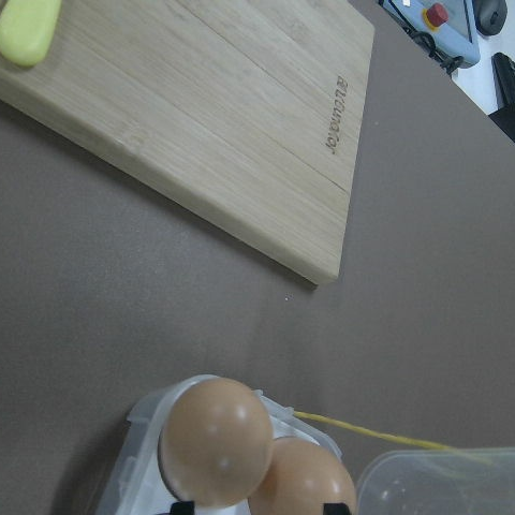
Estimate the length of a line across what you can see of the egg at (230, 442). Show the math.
Actual size ≈ 4.2 cm
Endpoints: (159, 442), (273, 442)
Apparent size = 273 − 159 = 114 px
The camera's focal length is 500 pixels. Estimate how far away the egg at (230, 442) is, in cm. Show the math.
Depth = focal length × actual size ÷ apparent size = 500 × 4.2 ÷ 114 = 18.4 cm
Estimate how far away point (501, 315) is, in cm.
42.5
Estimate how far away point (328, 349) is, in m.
0.299
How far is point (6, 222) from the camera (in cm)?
21.3
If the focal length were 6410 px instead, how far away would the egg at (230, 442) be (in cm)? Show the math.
Depth = focal length × actual size ÷ apparent size = 6410 × 4.2 ÷ 114 = 236.2 cm
